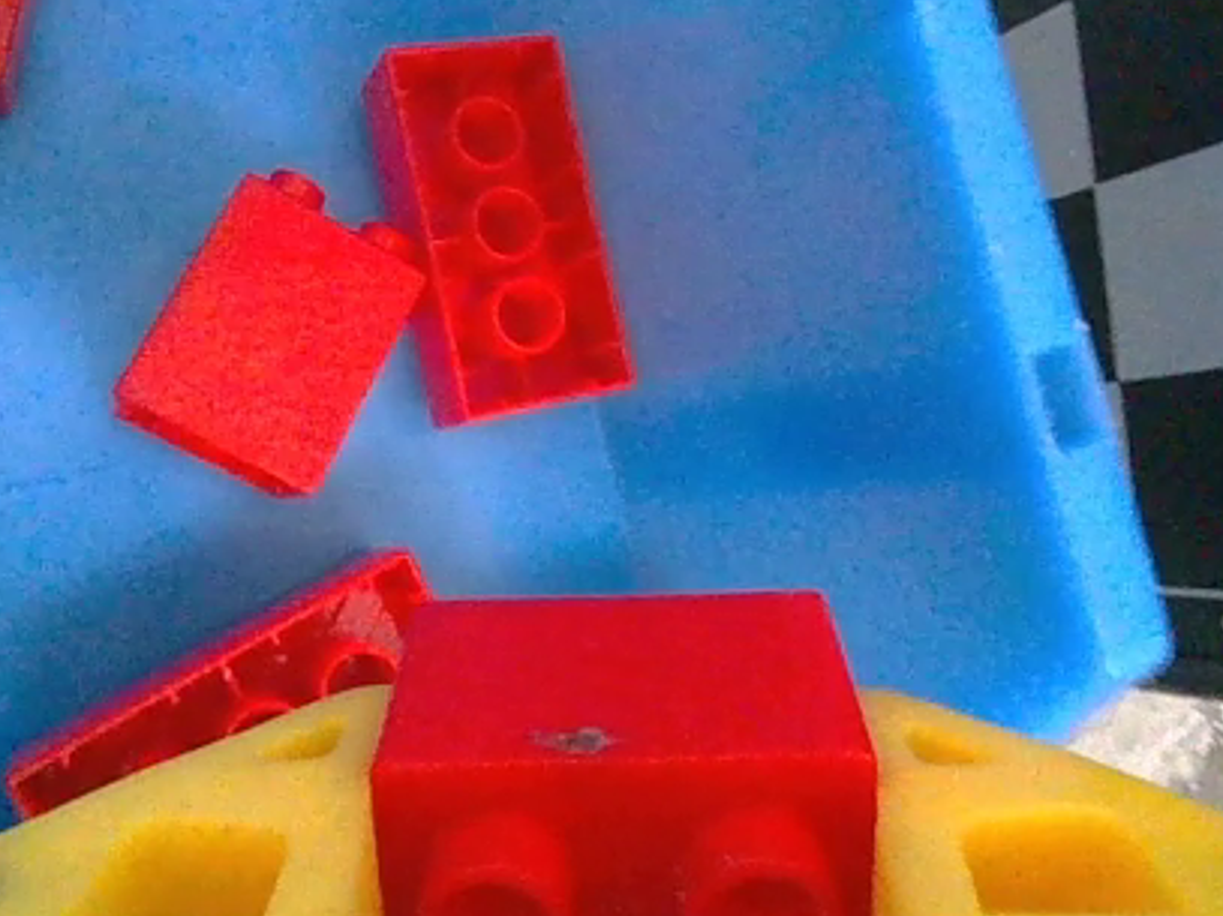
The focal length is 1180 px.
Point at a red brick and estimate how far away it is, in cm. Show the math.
Pixel: (620, 725)
Edges: (374, 815), (875, 815)
Span in the image = 875 - 374 = 501 px
Physical span ≈ 3.1 cm
Distance from the camera = focal length * physical span / span in the image = 1180 * 3.1 / 501 = 7.3 cm
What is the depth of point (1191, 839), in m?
0.067
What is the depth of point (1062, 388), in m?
0.132
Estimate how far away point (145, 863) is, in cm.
7.0
